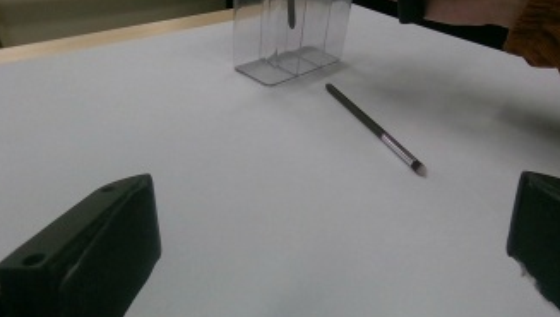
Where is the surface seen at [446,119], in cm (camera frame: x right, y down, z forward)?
(16.5, -3.9, 36.1)

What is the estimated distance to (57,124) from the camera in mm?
300

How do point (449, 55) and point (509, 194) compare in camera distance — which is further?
point (449, 55)

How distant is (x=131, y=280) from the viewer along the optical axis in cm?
7.7

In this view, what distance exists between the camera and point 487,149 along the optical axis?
12.68 inches

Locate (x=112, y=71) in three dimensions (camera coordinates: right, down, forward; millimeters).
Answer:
(-169, -88, 382)

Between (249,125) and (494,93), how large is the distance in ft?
0.969

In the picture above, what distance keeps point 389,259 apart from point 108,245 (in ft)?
0.596

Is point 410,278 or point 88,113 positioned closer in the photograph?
point 410,278

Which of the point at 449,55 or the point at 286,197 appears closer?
the point at 286,197

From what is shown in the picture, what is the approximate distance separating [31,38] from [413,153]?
147.9 centimetres

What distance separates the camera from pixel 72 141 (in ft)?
0.934

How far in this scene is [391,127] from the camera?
1.112 feet

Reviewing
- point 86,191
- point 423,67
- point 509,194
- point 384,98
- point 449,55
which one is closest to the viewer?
point 86,191

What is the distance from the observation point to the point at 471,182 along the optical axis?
283mm

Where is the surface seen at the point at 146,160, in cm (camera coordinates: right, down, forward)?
(-9.6, 0.1, 27.4)

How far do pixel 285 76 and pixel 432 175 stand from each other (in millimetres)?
184

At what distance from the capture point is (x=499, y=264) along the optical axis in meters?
0.220

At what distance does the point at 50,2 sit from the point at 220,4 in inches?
28.10

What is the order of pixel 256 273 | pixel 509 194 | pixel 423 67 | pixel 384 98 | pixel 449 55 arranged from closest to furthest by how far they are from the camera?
pixel 256 273 < pixel 509 194 < pixel 384 98 < pixel 423 67 < pixel 449 55

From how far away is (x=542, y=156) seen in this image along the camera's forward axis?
0.321 meters

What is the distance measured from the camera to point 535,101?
1.341 ft

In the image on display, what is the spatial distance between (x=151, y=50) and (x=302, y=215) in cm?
29.7
